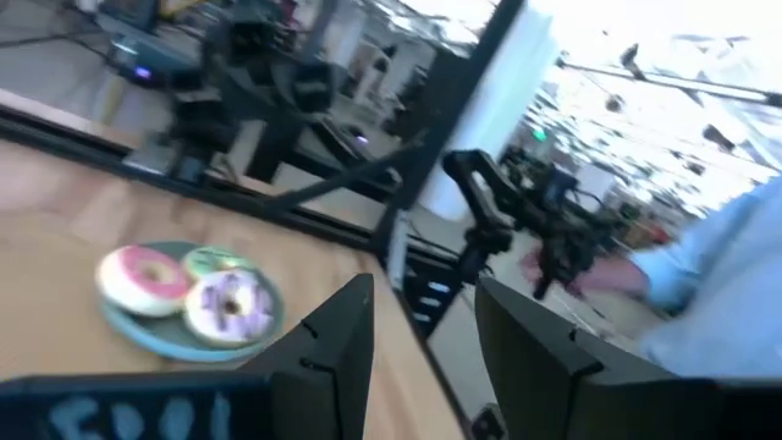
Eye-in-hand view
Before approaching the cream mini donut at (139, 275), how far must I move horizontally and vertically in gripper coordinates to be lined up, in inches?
Left: 9.1 inches / down: 4.1 inches.
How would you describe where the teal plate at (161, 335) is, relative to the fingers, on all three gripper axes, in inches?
Left: 8.3 inches / down: 6.0 inches / forward: 7.4 inches.
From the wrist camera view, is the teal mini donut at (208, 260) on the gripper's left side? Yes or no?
Yes.
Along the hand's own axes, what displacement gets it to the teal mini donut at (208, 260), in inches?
Left: 8.0 inches / down: 4.8 inches / forward: 10.7 inches.
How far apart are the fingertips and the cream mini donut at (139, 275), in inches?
About 12.8 inches.
